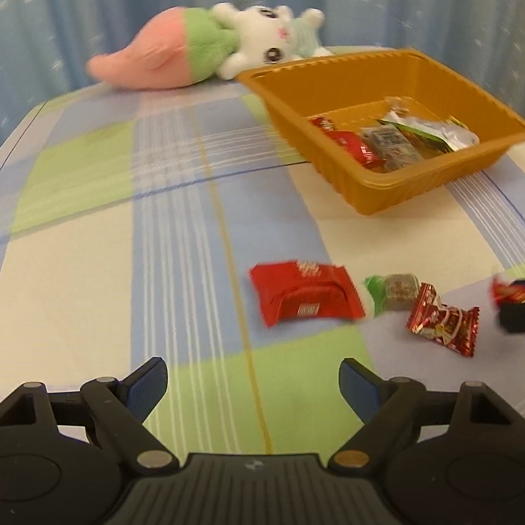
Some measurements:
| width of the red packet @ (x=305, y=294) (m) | 0.035 |
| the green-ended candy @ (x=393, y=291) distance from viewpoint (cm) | 20.5 |
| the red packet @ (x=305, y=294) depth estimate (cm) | 20.0 |
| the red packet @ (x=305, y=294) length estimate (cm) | 6.6 |
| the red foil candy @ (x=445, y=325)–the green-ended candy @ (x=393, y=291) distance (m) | 0.041 |
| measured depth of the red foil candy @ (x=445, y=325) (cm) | 18.6 |
